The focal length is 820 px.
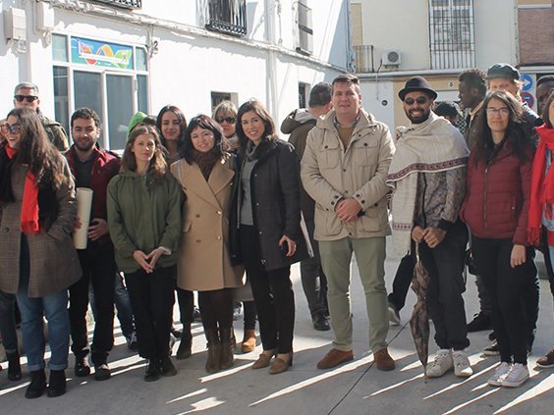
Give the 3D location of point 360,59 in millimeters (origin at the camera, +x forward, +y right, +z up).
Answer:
(30499, 3126, 5519)

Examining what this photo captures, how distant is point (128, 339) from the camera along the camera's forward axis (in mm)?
6622

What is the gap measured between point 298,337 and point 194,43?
8.90 metres

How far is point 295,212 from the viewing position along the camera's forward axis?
575cm

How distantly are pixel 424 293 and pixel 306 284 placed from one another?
1.71m

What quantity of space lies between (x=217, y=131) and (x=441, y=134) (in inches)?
63.6

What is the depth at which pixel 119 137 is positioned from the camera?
41.4ft

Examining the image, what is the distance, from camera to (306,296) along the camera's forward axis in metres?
7.02

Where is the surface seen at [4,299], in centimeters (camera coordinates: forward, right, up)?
(576, -189, -64)

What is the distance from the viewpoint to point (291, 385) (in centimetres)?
546

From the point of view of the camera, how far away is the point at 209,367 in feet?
19.3

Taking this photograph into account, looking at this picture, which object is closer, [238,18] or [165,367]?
[165,367]

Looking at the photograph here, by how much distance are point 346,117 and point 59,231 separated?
81.9 inches

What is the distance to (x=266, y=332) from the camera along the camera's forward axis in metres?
5.99

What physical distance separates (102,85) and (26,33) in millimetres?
1944

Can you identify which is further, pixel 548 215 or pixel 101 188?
pixel 101 188

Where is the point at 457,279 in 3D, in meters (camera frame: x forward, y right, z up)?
(5.33, 1.17, -0.47)

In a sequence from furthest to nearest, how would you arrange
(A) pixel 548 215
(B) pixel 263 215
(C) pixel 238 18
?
(C) pixel 238 18, (B) pixel 263 215, (A) pixel 548 215

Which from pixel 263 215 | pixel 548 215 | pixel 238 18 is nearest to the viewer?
pixel 548 215

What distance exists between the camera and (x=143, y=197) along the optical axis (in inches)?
225

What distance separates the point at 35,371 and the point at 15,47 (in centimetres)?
571

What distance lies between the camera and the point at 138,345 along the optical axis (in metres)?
5.86

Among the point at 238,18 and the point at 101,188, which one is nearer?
the point at 101,188
